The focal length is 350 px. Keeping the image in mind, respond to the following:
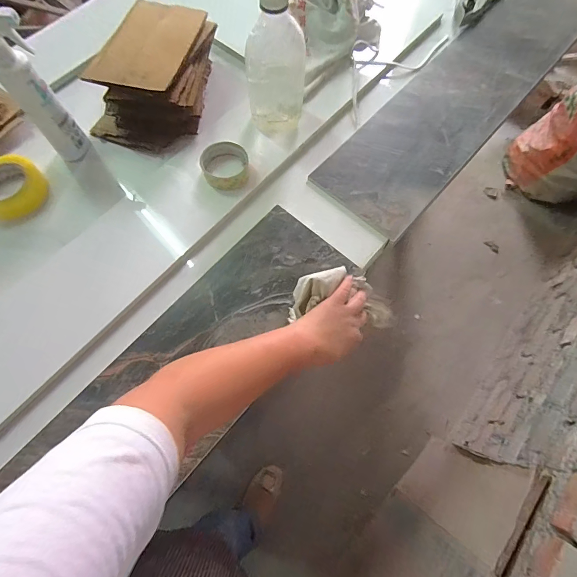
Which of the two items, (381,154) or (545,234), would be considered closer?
(381,154)

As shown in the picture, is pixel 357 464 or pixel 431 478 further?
pixel 357 464

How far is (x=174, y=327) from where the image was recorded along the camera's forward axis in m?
0.534

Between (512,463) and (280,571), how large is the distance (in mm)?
743

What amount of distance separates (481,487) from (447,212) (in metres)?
1.038

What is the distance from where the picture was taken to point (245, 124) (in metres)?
0.655

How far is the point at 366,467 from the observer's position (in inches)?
48.08

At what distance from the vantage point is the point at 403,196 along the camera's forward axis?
61.7 cm

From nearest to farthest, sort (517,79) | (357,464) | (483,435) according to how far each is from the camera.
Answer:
(517,79) < (483,435) < (357,464)

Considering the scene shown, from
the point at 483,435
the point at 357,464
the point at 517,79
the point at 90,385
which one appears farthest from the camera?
the point at 357,464

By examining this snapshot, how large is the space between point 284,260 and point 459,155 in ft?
1.272

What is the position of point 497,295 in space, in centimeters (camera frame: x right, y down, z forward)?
(81.2, 2.3, 138.0)

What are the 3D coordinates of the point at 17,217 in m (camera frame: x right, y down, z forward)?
(-0.478, -0.127, 0.600)

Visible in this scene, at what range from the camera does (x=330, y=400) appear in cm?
133.2

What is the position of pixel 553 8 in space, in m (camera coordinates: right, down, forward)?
(0.594, -0.632, 0.778)

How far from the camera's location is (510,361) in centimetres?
118.8

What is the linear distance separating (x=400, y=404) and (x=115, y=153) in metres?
1.190

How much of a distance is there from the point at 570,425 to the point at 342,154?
2.460 feet

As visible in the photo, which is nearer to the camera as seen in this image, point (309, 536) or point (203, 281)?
point (203, 281)

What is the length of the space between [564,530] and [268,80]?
3.042ft

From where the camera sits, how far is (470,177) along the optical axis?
1540mm

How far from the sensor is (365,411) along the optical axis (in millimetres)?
1305

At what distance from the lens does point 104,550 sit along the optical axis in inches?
8.35
